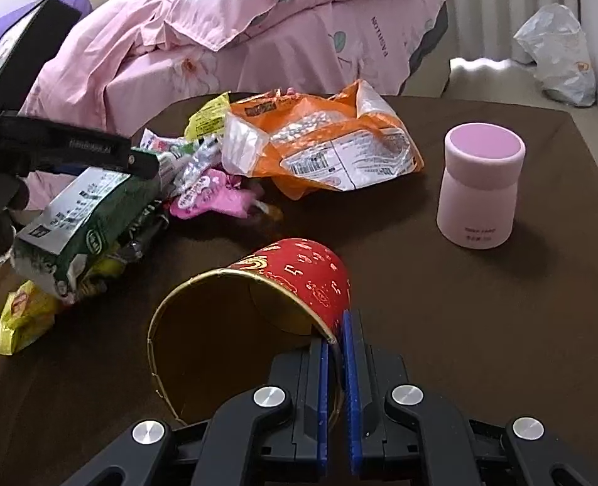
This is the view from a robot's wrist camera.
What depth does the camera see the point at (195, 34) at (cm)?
Around 45.2 centimetres
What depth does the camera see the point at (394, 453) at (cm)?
Around 6.5 centimetres
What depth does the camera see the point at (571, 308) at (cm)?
Around 18.0 centimetres
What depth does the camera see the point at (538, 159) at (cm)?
Around 28.7 centimetres
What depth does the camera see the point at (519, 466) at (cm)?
Around 5.3 centimetres
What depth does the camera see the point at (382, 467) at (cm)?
Around 6.5 centimetres
